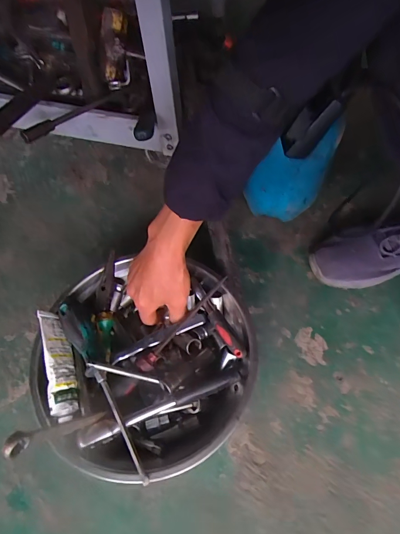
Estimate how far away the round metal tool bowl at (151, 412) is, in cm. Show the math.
Edges: (30, 371), (257, 371)
True size ≈ 29.9 cm
Size in the image = 257 − 30 = 227 px
Focal length ≈ 340 px
Depth = focal length × true size / size in the image = 340 × 29.9 / 227 = 44.8 cm
